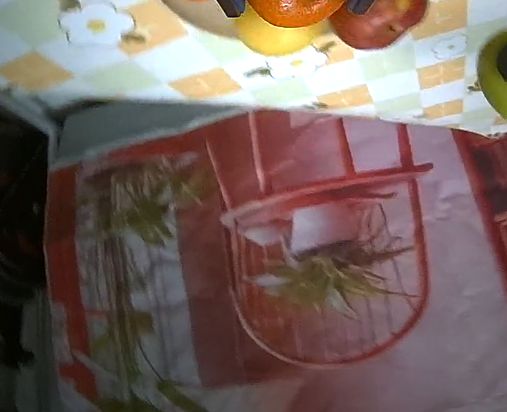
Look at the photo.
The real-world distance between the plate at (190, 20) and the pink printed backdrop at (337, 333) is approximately 29.4 inches.
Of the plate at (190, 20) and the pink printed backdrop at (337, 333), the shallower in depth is the plate.
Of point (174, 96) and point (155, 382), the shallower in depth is point (174, 96).
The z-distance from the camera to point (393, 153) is 36.8 inches.
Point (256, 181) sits 39.9 inches from the camera.
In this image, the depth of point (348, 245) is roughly 36.4 inches.
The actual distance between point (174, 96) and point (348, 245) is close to 23.3 inches.
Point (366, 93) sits 18.7 inches from the camera.
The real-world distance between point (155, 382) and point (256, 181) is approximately 20.2 inches.
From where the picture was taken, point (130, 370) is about 39.9 inches away.
